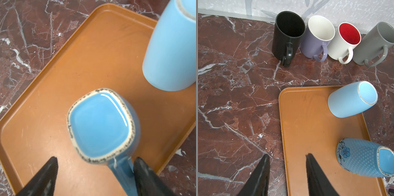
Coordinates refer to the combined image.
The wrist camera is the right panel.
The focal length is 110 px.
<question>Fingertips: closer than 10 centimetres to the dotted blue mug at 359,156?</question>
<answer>nope</answer>
